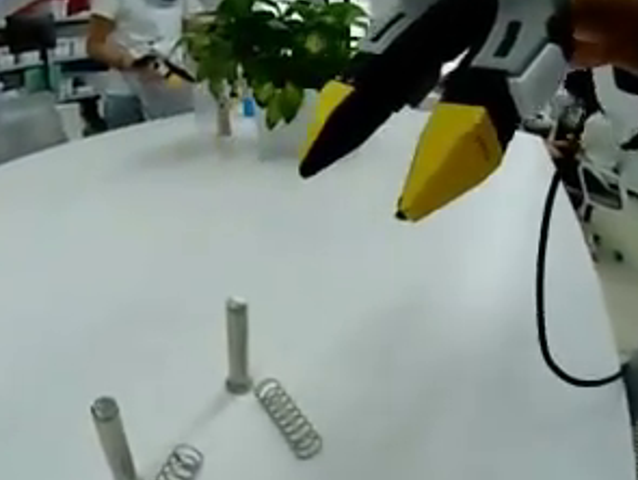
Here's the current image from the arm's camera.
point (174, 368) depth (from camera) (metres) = 0.266
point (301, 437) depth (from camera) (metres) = 0.215
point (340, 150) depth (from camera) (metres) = 0.205
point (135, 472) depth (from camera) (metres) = 0.173
